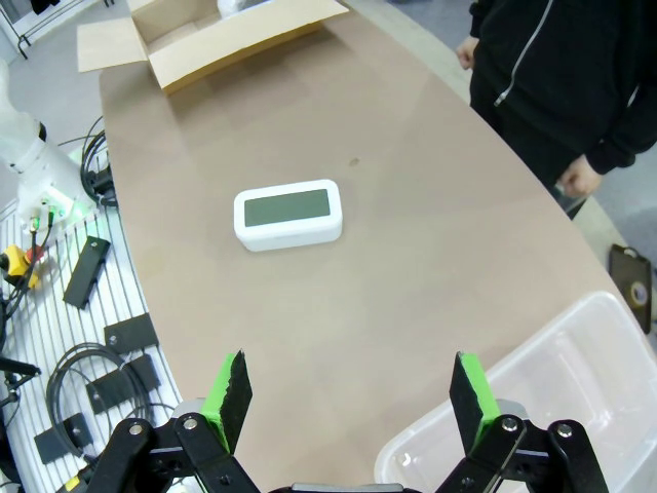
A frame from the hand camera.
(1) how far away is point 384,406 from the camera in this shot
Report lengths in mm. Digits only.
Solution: 359
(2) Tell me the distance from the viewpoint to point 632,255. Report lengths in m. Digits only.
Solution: 1.041
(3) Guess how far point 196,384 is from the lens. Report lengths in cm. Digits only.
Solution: 39.3
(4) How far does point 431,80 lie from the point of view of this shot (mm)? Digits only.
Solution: 529
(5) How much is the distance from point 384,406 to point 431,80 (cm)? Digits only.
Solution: 47.8
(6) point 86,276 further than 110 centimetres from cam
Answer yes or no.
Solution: no
